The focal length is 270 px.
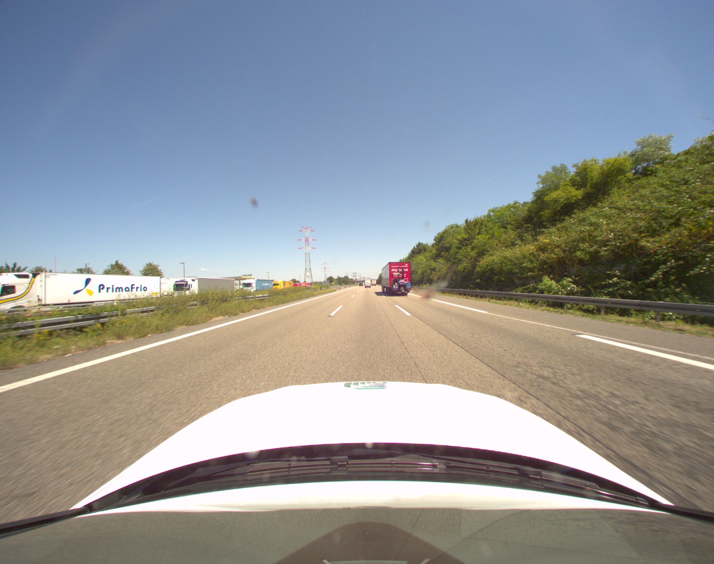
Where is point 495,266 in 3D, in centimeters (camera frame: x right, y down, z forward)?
(1220, -120, 2433)

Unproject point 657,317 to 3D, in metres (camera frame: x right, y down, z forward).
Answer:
(11.49, 1.43, 10.38)

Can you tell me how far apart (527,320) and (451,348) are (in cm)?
574

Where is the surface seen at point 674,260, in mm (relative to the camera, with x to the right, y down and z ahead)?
(12650, -778, 10802)

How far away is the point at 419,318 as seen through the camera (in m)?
11.4

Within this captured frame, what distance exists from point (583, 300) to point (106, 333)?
1720 centimetres

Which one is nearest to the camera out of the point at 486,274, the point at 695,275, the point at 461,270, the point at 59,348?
the point at 59,348

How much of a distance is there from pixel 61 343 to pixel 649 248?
20.4 meters

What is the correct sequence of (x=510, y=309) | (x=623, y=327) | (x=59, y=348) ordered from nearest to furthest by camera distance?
(x=59, y=348)
(x=623, y=327)
(x=510, y=309)

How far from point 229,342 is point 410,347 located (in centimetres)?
472

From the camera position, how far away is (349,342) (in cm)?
683

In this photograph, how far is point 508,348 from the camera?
5.97 meters

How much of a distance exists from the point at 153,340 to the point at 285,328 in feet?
12.0

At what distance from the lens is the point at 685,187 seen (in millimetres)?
12008

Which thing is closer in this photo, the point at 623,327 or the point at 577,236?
the point at 623,327

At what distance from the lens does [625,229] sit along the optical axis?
43.5 feet

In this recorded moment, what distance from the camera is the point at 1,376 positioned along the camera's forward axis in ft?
15.4

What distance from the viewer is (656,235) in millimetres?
11525

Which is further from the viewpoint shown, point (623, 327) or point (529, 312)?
point (529, 312)

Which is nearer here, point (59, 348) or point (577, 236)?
point (59, 348)

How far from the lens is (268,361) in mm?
5332

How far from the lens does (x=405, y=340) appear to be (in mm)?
7113

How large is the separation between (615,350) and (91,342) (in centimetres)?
1216
